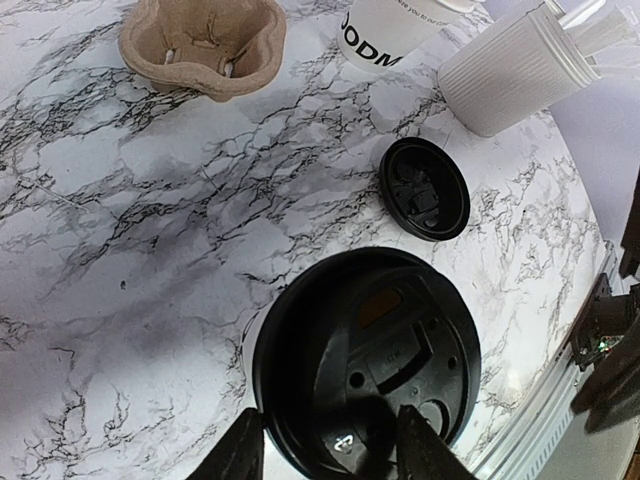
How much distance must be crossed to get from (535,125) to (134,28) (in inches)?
20.51

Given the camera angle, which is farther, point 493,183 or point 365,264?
point 493,183

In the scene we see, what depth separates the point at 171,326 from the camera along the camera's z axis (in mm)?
179

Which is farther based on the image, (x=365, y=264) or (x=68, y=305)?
(x=68, y=305)

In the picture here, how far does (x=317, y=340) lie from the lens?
0.09 meters

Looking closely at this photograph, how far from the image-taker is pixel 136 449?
152mm

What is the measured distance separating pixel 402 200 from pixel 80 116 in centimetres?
24.9

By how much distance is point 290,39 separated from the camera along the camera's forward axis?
258 mm

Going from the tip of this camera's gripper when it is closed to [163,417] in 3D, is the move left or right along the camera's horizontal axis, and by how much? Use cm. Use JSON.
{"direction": "left", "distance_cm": 9.6}

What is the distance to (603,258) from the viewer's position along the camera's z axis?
18.43 inches

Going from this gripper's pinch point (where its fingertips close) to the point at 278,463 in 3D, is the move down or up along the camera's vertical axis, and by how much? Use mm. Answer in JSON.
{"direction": "down", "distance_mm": 87}

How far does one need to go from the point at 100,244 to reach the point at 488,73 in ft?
1.17

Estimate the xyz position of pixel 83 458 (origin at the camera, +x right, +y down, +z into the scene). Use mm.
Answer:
(-143, 124, 136)

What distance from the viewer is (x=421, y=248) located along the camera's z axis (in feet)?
0.88

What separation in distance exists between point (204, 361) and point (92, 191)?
124 millimetres

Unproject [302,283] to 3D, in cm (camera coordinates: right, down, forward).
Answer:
(-0.7, 1.1, 10.3)

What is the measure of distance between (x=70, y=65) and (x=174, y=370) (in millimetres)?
226

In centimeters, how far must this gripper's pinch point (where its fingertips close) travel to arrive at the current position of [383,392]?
1.9

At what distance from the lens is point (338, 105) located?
0.26m

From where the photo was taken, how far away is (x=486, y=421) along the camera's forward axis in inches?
10.55

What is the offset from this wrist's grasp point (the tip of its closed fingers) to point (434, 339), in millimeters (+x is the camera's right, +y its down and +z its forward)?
(35, -22, 13)

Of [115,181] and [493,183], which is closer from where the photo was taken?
[115,181]

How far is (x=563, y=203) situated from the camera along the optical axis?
0.42 meters

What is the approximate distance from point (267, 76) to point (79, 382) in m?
0.21

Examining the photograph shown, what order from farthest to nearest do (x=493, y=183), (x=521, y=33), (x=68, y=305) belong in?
(x=493, y=183) → (x=521, y=33) → (x=68, y=305)

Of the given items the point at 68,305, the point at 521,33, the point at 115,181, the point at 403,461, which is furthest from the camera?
the point at 521,33

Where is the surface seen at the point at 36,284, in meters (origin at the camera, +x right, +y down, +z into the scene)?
(-0.169, 0.022, 0.146)
